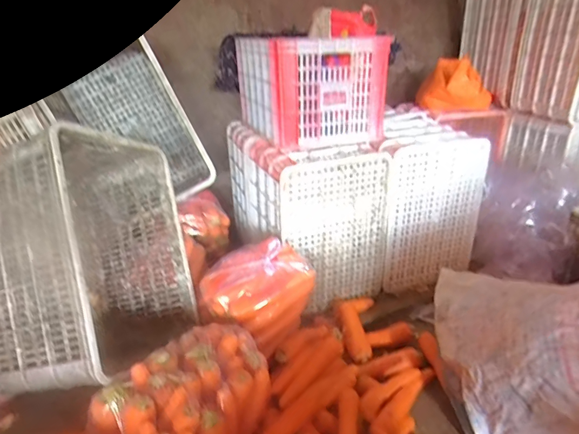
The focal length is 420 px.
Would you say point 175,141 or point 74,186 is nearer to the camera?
point 74,186

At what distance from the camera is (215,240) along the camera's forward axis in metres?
1.546

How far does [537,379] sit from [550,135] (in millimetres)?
1477

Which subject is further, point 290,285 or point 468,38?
point 468,38

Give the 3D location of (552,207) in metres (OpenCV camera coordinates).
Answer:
(1.040, -0.037, 1.649)

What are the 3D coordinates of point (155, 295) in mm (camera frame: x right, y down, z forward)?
(-372, 219, 1161)

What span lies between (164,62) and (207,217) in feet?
2.569

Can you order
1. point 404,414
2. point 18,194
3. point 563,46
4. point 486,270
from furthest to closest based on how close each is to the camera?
point 563,46, point 486,270, point 404,414, point 18,194

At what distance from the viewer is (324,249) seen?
1.298 metres

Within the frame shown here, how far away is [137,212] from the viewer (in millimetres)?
1204

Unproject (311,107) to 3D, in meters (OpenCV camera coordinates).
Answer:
(0.069, -0.335, 1.277)

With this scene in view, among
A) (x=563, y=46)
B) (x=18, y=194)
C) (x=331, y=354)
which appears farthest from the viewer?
(x=563, y=46)

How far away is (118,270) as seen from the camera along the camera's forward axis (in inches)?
47.75

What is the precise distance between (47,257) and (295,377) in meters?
0.617

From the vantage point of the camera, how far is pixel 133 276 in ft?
3.910

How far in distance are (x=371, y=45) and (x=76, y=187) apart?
101.8 cm

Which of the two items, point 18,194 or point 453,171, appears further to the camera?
point 453,171

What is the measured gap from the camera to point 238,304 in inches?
39.78

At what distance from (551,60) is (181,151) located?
64.34 inches

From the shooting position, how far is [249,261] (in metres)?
1.133

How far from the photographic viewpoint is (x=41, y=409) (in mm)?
1056

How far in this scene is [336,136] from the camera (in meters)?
1.328

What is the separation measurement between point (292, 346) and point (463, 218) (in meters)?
0.787
